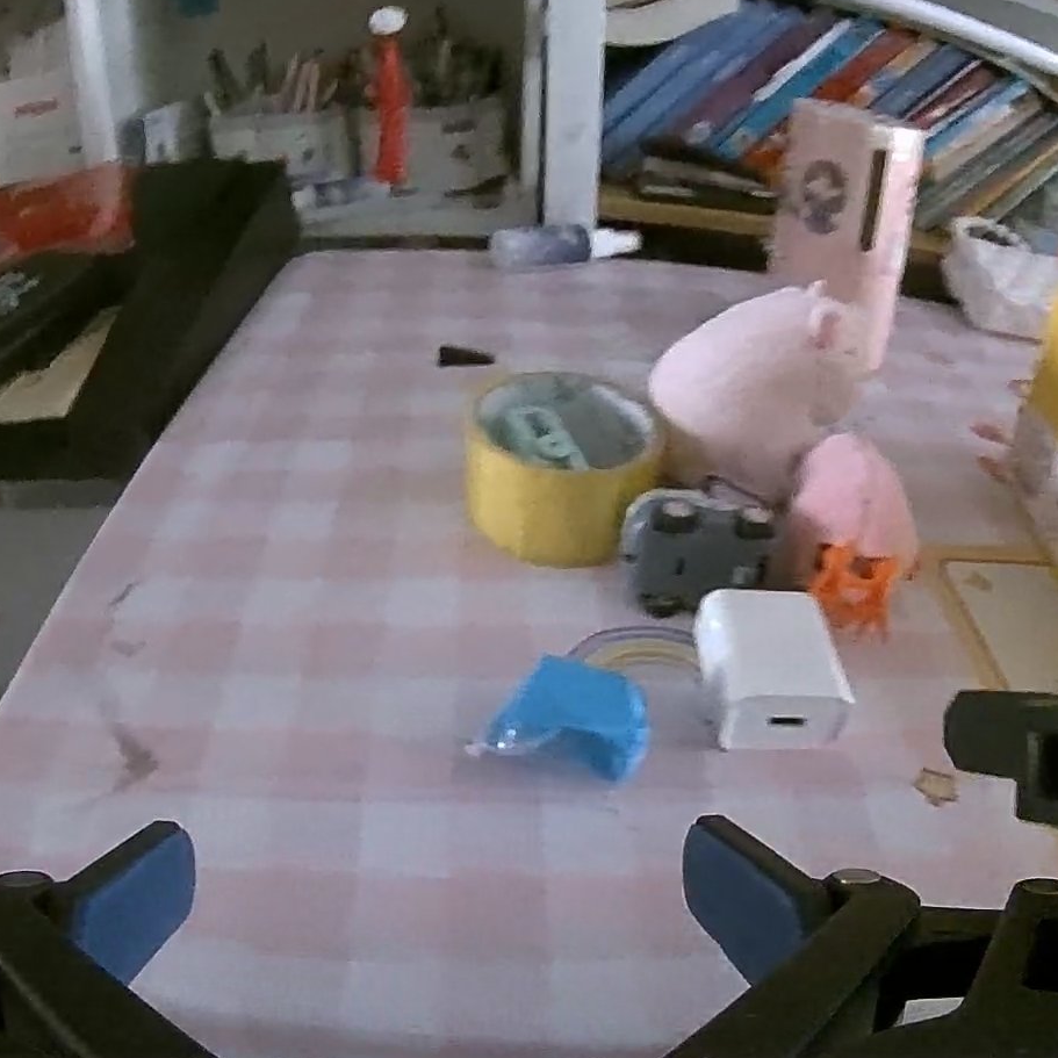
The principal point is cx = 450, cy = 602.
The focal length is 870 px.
- Along the camera axes (x right, y up, z backward), how far is the yellow tape roll from the camera in each direction? Give signed values in m.
= [0.042, 0.043, -0.331]
